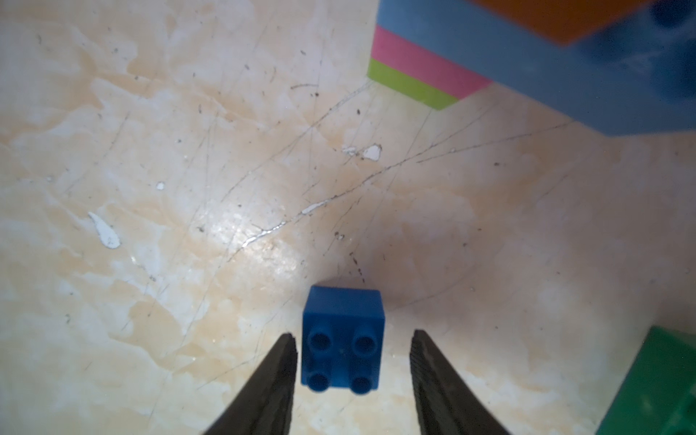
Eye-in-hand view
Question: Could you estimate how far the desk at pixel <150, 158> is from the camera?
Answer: Maybe 99 millimeters.

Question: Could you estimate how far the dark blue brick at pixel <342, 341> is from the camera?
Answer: Maybe 94 millimeters.

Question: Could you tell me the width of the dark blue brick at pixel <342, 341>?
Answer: It's about 30 millimeters across.

